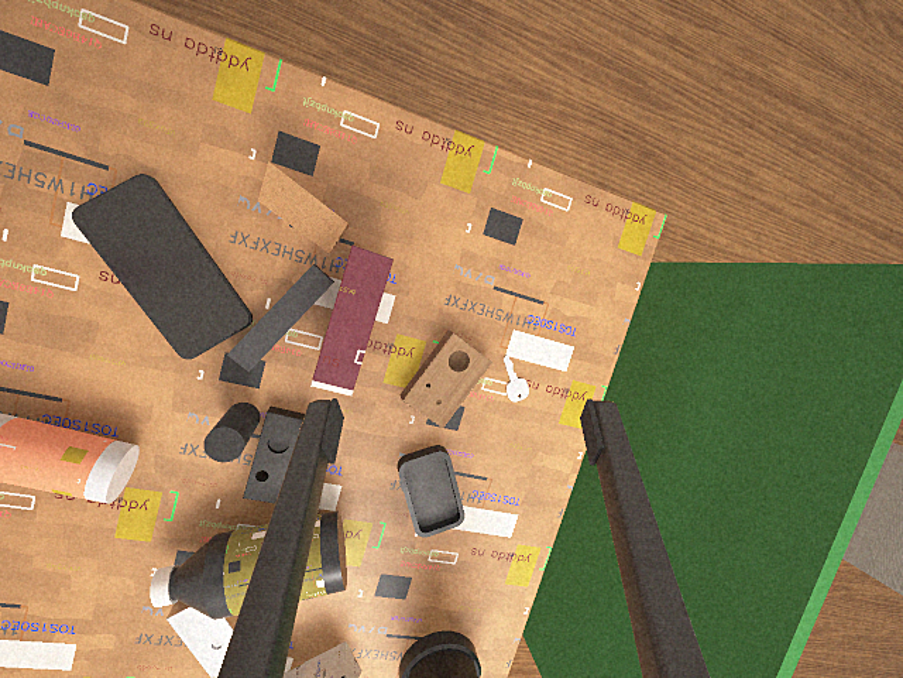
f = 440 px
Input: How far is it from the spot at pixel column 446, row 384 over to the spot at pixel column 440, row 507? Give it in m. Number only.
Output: 0.14
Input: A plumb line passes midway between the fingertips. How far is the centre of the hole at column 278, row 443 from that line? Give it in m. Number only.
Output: 0.16
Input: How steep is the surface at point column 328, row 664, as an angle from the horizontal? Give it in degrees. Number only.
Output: 90
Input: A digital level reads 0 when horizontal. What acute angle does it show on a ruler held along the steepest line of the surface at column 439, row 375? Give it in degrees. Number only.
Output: 0
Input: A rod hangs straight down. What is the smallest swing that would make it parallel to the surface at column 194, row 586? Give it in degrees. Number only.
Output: 49
